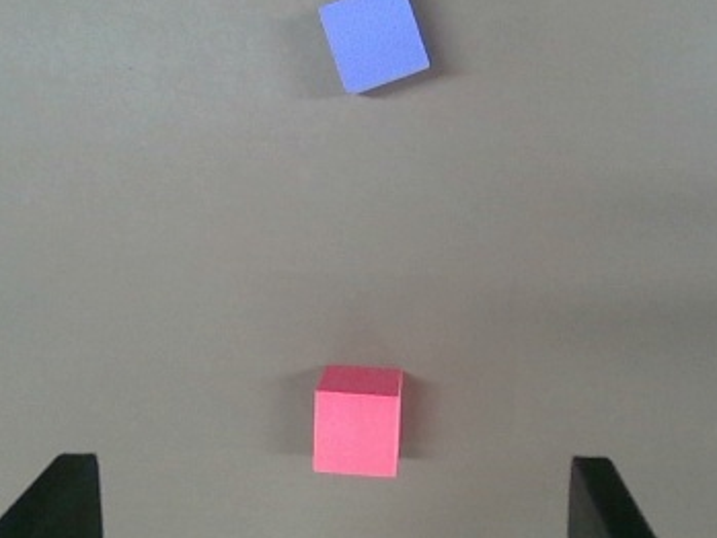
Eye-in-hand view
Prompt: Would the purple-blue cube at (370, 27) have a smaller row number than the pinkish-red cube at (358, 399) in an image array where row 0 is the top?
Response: yes

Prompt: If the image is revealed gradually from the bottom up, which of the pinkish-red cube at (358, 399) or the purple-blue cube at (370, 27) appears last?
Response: the purple-blue cube

